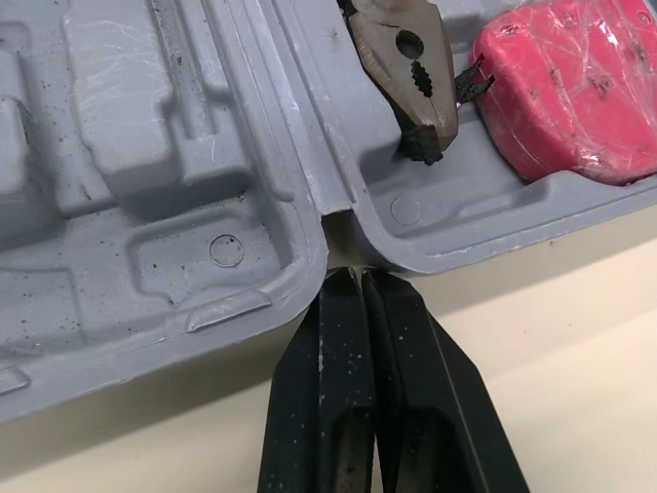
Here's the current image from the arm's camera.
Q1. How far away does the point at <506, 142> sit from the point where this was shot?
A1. The camera is 11.0 cm from the point at <506, 142>.

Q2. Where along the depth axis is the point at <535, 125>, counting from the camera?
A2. The depth is 10.1 cm.

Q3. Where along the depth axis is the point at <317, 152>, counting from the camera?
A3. 8.5 cm.

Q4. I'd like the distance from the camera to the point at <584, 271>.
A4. It's 11.6 cm away.

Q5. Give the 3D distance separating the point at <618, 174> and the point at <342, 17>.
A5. Just about 7.9 cm.

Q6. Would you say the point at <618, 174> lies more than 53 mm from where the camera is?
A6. Yep

